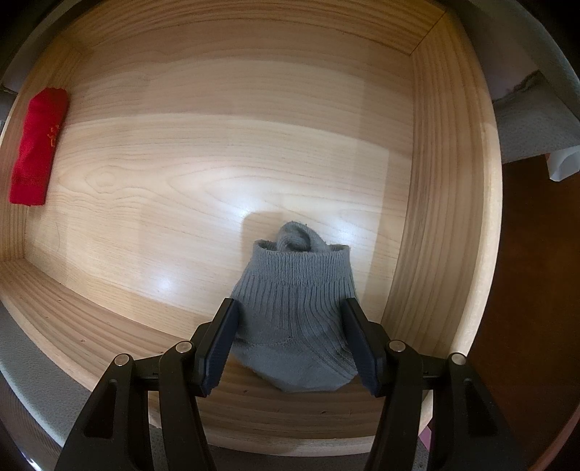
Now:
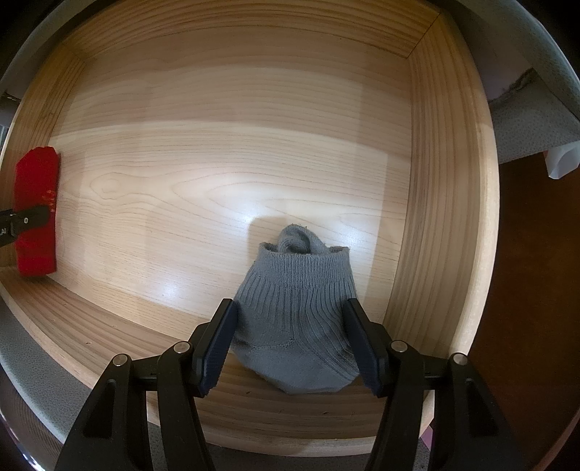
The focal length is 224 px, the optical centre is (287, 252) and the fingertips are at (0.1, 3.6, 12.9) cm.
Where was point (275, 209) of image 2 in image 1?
[273, 204]
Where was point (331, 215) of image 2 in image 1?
[330, 211]
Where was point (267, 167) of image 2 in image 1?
[265, 161]
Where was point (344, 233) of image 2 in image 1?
[343, 229]
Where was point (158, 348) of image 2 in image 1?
[154, 346]
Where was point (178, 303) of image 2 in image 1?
[173, 299]
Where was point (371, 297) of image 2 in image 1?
[369, 294]
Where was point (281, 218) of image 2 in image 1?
[279, 212]
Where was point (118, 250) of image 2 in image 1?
[113, 245]
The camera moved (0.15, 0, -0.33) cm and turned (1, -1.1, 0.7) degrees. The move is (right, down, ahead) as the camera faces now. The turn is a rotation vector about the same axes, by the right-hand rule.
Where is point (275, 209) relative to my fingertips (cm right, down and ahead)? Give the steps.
In image 1: (273, 204)
Lens distortion: small
With the camera's turn undone = (273, 204) rotated by (-1, 1.1, -0.7) degrees = (277, 208)
Parallax in x = 277 - 275 = 2 px, too small to triangulate
Estimated depth: about 15.0 cm
Right of the camera = (x - centre x) * depth / focal length = (275 - 287) * 15.0 / 224 = -0.8 cm
Down from the camera = (y - centre y) * depth / focal length = (209 - 252) * 15.0 / 224 = -2.9 cm
From the fingertips = (right, down, depth) - fingertips = (-0.8, -2.9, 15.0) - (0.1, 3.6, 12.9) = (-0.9, -6.5, 2.1) cm
Would closing now pinch that exact spot? no
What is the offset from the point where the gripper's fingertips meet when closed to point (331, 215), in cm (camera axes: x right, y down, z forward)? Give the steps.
In image 1: (330, 211)
Lens distortion: small
With the camera's turn undone = (330, 211) rotated by (-1, 1.1, -0.7) degrees = (334, 214)
Parallax in x = 334 - 331 = 3 px, too small to triangulate
Estimated depth: about 14.9 cm
Right of the camera = (x - centre x) * depth / focal length = (331 - 287) * 14.9 / 224 = 2.9 cm
Down from the camera = (y - centre y) * depth / focal length = (215 - 252) * 14.9 / 224 = -2.5 cm
From the fingertips = (right, down, depth) - fingertips = (2.9, -2.5, 14.9) - (0.1, 3.6, 12.9) = (2.8, -6.1, 2.0) cm
Would closing now pinch that exact spot? no
